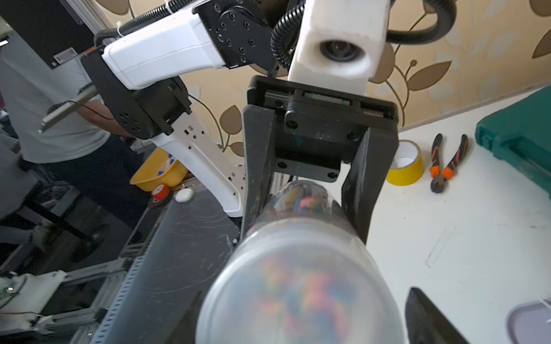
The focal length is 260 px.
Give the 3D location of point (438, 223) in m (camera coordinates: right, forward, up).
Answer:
(0.302, 0.467, -0.088)

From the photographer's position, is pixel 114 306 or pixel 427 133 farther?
pixel 114 306

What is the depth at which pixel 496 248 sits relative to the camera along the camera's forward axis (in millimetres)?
396

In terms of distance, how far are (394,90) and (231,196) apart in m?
0.489

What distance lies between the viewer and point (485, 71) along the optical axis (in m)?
0.597

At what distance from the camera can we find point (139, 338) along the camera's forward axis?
629 millimetres

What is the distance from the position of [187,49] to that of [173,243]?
0.646 metres

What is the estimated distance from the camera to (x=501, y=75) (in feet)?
1.962

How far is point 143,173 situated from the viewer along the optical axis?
3.659 ft

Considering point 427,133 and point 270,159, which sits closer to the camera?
point 270,159

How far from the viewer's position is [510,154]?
0.441 meters

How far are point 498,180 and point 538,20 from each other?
370mm

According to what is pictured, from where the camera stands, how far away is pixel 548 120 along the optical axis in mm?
426

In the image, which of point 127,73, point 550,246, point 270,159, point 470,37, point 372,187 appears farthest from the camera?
point 470,37

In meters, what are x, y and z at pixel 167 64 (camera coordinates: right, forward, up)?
(-0.119, 0.304, 0.113)

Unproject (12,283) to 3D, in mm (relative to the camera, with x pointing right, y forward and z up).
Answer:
(-756, 861, -297)

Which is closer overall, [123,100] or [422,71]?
[123,100]

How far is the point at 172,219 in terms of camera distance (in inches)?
35.05

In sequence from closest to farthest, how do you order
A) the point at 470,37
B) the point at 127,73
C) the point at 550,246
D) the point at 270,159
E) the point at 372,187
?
the point at 372,187, the point at 270,159, the point at 127,73, the point at 550,246, the point at 470,37

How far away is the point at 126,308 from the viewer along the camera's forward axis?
714mm

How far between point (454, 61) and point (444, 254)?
0.444 meters

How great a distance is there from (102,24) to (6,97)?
754 mm

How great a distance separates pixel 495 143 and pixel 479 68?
0.799ft
